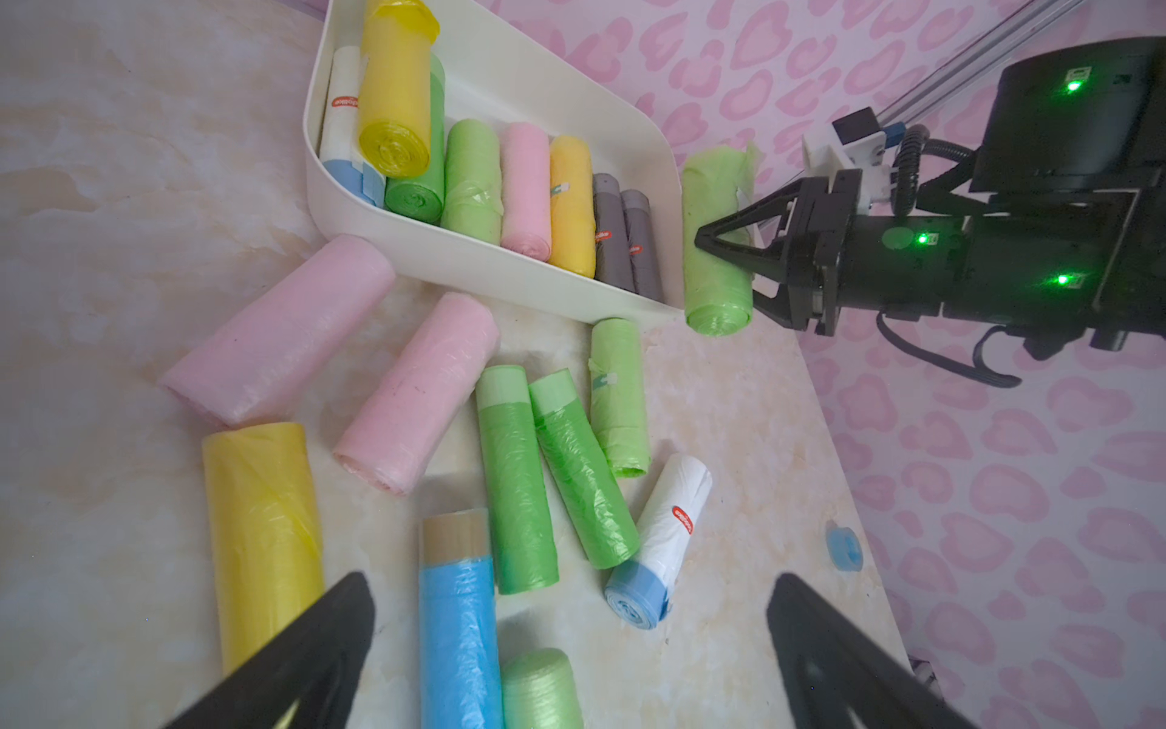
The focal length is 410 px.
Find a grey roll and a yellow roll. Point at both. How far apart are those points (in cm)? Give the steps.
Grey roll: at (637, 211), depth ≈ 46.9 cm
Yellow roll: at (402, 28), depth ≈ 30.2 cm
Offset in the image plane ≈ 21.3 cm
Depth offset = 46.9 − 30.2 = 16.7 cm
Total distance = √(offset in the image plane² + depth offset²) = √(21.3² + 16.7²) = 27.1 cm
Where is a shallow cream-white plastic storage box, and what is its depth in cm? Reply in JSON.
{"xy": [507, 82], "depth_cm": 42.9}
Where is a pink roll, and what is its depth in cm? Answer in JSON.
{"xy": [245, 375], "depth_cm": 20.9}
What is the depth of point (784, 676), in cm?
9.0
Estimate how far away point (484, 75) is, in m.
0.420
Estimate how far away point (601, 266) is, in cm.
40.6
